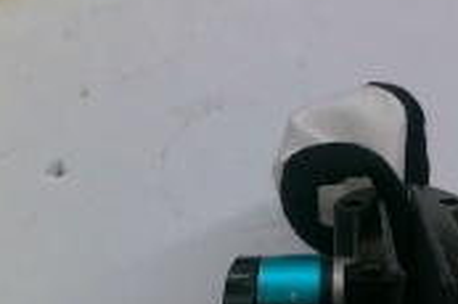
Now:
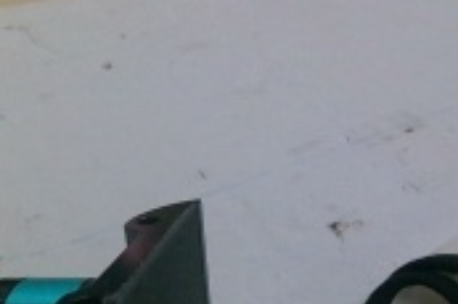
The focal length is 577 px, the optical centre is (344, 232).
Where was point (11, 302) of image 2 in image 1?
on the gripper
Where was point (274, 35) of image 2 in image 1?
[331, 69]
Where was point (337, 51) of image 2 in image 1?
[438, 100]
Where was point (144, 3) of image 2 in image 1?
[121, 8]
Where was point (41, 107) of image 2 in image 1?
out of view
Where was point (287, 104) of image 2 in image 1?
hidden
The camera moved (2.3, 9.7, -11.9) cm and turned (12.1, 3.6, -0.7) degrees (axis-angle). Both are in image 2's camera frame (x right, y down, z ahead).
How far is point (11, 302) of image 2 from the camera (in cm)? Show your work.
Match in image 1: it moves with the camera, so can't triangulate
Estimated depth ≈ 7.7 cm
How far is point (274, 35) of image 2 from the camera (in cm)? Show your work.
Match in image 1: (331, 69)
Lens distortion: small
Without the rotation = (331, 69) rotated by (-12.1, -3.6, 0.7) degrees = (297, 194)
Parallax in y = 194 - 35 = 159 px
Pixels from centre = 194 - 232 = -38 px
Depth = (focal length · move down - pixels from centre · move ahead) / parallax = (577 · 9.7 - (-38) · (-11.9)) / 159 = (5596.9 - 452.2) / 159 = 5144.7 / 159 = 32.4 cm
